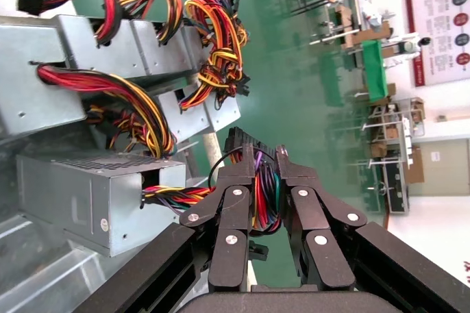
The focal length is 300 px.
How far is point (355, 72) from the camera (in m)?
5.07
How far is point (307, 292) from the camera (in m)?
0.07
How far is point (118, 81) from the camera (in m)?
0.27
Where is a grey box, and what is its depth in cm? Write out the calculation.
Position in the image: (7, 105)
Edge pixels: (18, 25), (18, 133)
Span in pixels = 133 - 25 = 108 px
Physical span ≈ 8.4 cm
Distance from the camera = focal length * physical span / span in pixels = 300 * 8.4 / 108 = 23.3 cm
